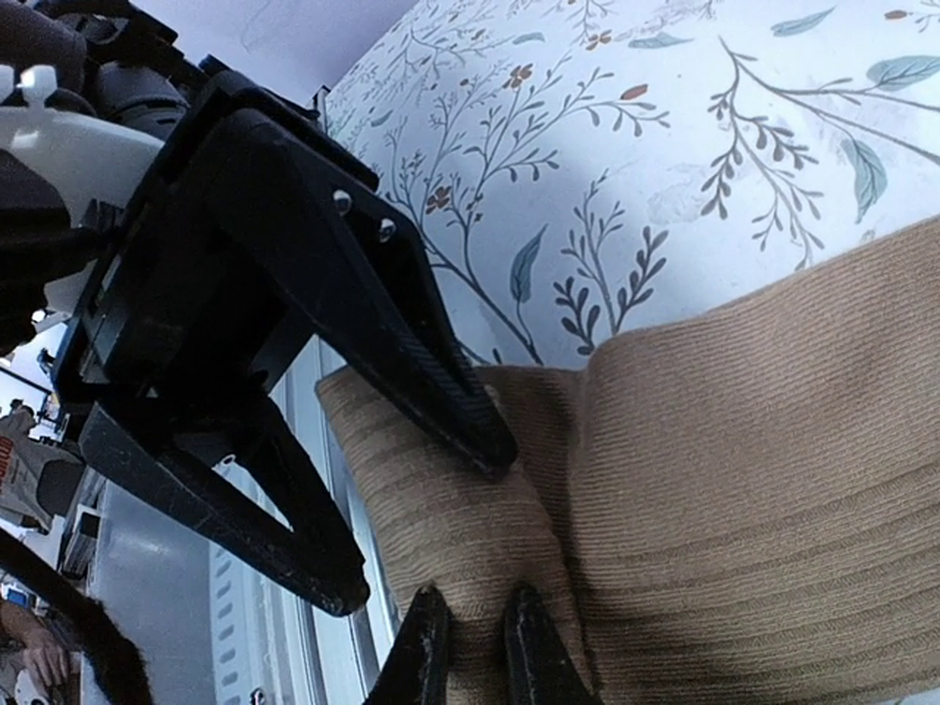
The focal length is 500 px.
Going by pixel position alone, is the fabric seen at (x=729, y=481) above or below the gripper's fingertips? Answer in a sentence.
In the camera image, the fabric seen at (x=729, y=481) is above the gripper's fingertips.

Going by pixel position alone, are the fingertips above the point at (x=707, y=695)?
Yes.

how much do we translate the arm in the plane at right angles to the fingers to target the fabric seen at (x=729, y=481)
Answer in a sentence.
4.5 cm right and 3.1 cm up should do it.

